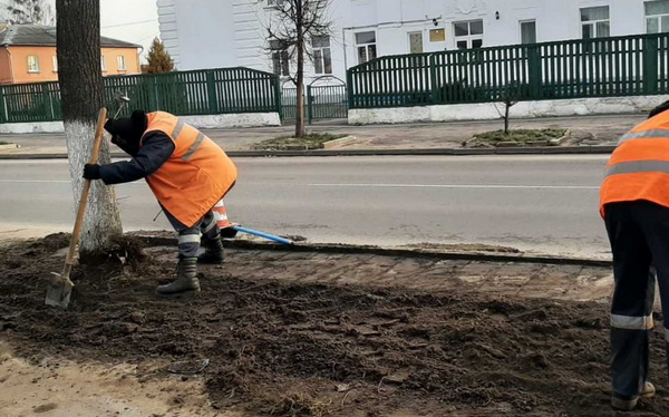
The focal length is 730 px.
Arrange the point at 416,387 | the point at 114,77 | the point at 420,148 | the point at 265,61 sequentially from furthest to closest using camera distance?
the point at 265,61, the point at 114,77, the point at 420,148, the point at 416,387

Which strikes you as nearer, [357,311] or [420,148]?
[357,311]

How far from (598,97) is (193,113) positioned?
13.3m

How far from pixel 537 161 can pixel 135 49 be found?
62462 millimetres

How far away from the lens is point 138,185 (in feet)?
43.4

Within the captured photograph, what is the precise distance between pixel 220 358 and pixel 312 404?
0.91m

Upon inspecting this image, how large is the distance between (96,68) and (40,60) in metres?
53.8

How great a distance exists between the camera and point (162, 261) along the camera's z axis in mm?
6773

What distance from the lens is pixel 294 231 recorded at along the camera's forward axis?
840 cm

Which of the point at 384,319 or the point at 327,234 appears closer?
the point at 384,319

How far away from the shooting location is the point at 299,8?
1826 centimetres

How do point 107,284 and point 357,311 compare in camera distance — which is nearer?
point 357,311

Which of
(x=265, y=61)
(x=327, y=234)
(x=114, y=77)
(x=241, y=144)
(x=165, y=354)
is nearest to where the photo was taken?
(x=165, y=354)

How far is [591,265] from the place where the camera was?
573cm

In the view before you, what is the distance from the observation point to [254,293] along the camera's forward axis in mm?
5437

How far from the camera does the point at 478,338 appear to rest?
13.8 ft

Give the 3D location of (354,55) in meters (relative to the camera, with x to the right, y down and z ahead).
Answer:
(0.86, -6.70, 31.80)

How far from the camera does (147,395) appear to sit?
13.1 ft

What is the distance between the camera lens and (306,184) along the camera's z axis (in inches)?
479

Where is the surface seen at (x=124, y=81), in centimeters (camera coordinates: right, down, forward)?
(-750, -453, 2636)

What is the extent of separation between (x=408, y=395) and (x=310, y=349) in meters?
0.82

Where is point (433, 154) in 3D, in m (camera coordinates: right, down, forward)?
(2.11, -1.16, 15.57)

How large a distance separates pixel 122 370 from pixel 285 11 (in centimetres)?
1601
